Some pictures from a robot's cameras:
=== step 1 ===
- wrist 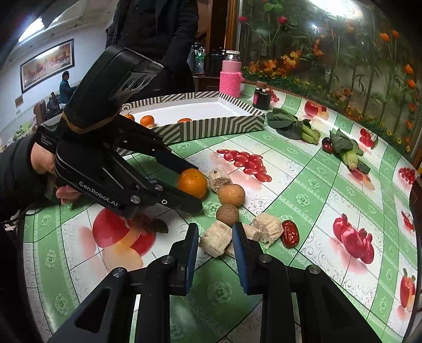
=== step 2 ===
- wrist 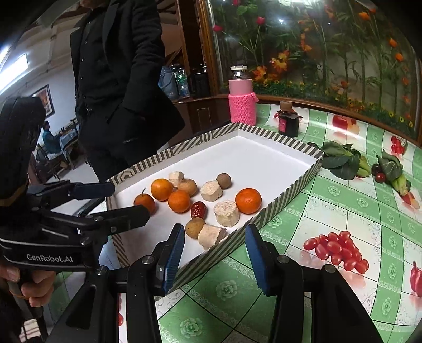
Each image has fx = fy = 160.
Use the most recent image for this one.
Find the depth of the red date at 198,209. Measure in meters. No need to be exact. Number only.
0.20
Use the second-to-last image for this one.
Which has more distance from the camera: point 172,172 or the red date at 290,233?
point 172,172
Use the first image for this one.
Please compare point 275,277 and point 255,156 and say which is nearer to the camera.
point 275,277
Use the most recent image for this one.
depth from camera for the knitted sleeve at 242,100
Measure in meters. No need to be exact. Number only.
0.40
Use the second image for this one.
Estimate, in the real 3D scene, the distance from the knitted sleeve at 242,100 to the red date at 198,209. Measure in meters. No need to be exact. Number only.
0.35
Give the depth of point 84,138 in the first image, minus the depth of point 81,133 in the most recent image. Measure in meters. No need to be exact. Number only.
-0.39
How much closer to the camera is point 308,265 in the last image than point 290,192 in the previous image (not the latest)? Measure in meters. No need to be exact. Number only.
0.06
